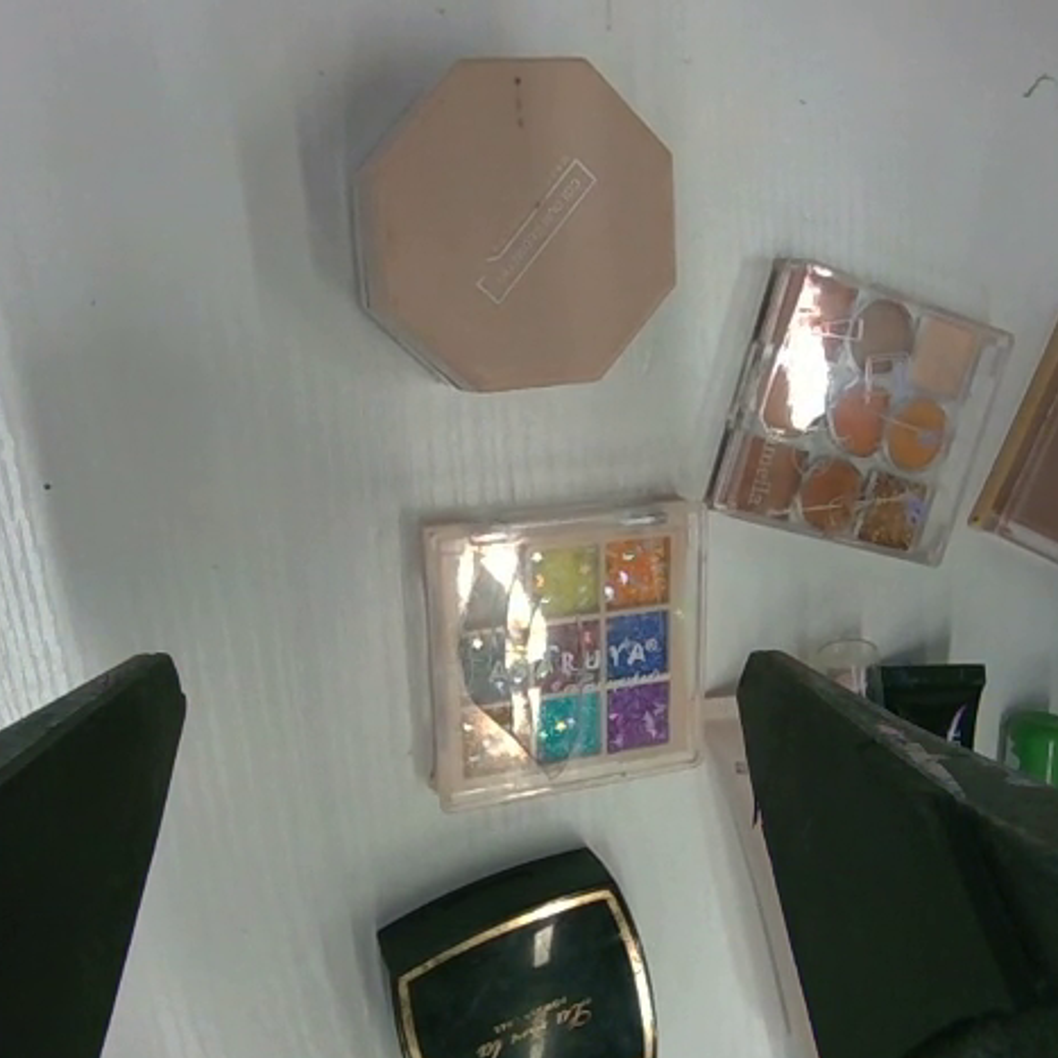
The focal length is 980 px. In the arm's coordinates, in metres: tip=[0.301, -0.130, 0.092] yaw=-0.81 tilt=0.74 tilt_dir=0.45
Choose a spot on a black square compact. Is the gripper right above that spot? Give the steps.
Black square compact: at (517, 973)
Spot straight below the gripper: (362, 562)
Error right in the picture ≈ 0.034 m
Error up in the picture ≈ -0.105 m
Picture right, in the arm's axes = (cos(yaw), sin(yaw)) = (cos(-0.81), sin(-0.81)) = (0.689, -0.724)
Picture up, in the arm's axes = (-sin(yaw), cos(yaw)) = (0.724, 0.689)
Move = error right · picture right + error up · picture up = 0.034 · (0.689, -0.724) + (-0.105) · (0.724, 0.689) = (-0.053, -0.097) m
Target = tip + move = (0.301, -0.130) + (-0.053, -0.097) = (0.248, -0.227) m
Distance to move = √((-0.053)² + (-0.097)²) = 0.111 m
Lined up (within 0.02 m)? 0.111 ≥ 0.02, so no
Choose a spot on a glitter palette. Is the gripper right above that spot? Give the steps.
Glitter palette: at (565, 628)
Spot straight below the gripper: (362, 562)
Error right in the picture ≈ 0.050 m
Error up in the picture ≈ -0.019 m
Picture right, in the arm's axes = (cos(yaw), sin(yaw)) = (cos(-0.81), sin(-0.81)) = (0.689, -0.724)
Picture up, in the arm's axes = (-sin(yaw), cos(yaw)) = (0.724, 0.689)
Move = error right · picture right + error up · picture up = 0.050 · (0.689, -0.724) + (-0.019) · (0.724, 0.689) = (0.021, -0.049) m
Target = tip + move = (0.301, -0.130) + (0.021, -0.049) = (0.322, -0.179) m
Distance to move = √(0.021² + (-0.049)²) = 0.053 m
Lined up (within 0.02 m)? 0.053 ≥ 0.02, so no
